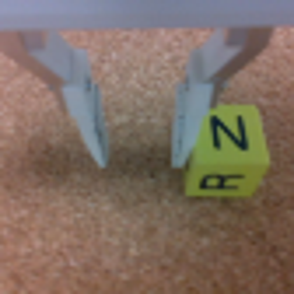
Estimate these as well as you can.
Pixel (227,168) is 3.1 cm above the table.
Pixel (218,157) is 3.6 cm above the table.
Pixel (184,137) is 3.9 cm above the table.
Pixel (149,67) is 0.0 cm above the table.
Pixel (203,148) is 3.6 cm above the table.
